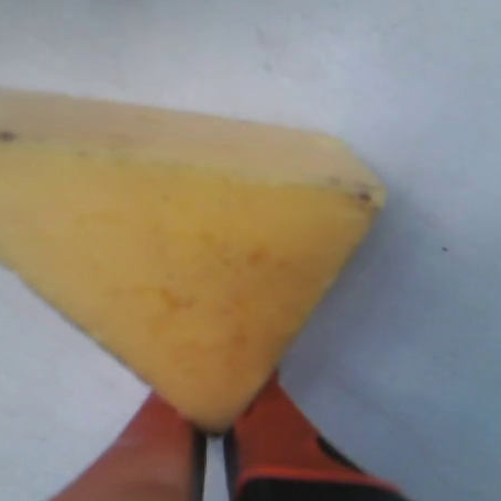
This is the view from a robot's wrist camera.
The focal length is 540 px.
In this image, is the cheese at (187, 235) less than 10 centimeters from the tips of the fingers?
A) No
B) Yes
B
